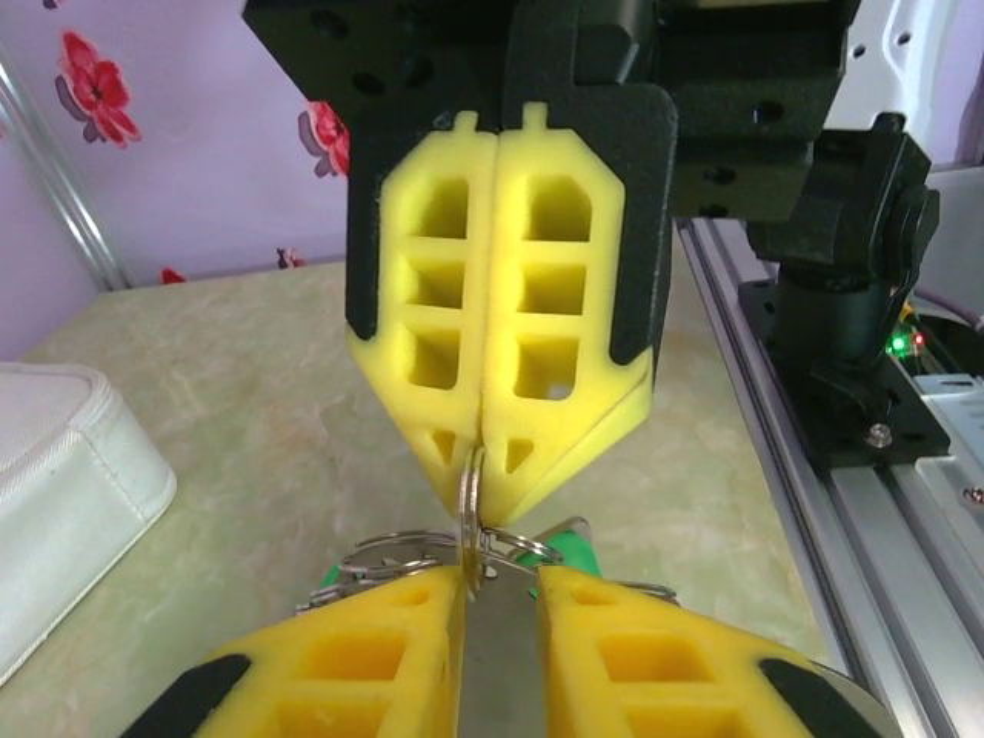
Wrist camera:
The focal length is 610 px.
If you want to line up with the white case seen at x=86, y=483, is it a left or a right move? left
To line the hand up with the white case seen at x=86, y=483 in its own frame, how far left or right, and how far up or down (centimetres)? 23.7 left, 15.2 down
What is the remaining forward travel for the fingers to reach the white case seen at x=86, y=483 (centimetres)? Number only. 19.4
